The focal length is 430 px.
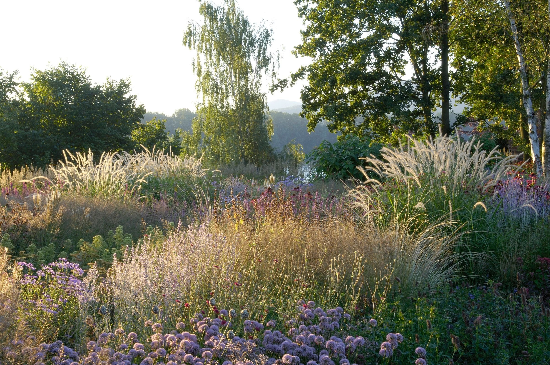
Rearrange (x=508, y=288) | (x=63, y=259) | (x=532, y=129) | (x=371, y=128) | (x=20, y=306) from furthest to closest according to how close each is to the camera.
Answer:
(x=371, y=128) → (x=532, y=129) → (x=508, y=288) → (x=63, y=259) → (x=20, y=306)

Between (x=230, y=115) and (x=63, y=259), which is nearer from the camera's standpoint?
(x=63, y=259)

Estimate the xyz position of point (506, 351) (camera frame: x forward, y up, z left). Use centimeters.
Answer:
(285, -112, -153)

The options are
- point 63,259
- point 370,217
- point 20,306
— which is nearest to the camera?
point 20,306

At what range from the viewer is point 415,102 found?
1777 centimetres

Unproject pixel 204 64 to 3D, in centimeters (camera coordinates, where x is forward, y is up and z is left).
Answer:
(2240, 615, 368)

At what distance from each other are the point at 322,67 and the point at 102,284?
54.4ft

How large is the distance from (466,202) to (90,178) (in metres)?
6.29

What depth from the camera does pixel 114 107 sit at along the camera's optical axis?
22.4m

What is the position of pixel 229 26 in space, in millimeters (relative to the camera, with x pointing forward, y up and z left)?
(22226, 8025, 2371)

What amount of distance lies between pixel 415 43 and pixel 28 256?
17094 millimetres

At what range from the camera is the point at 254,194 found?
8950mm

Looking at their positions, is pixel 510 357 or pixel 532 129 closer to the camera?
pixel 510 357

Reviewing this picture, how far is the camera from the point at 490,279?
15.3 ft

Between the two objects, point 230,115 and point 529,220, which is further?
point 230,115

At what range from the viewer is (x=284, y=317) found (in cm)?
281

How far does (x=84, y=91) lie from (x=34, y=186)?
1573cm

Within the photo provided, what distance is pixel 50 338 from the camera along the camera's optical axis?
2.69 meters

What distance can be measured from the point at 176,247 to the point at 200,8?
20.7 metres

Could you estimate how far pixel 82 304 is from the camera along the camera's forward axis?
2.65 metres

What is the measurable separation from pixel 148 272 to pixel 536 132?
1304 centimetres

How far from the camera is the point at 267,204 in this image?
5643 mm

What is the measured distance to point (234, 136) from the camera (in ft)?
73.2
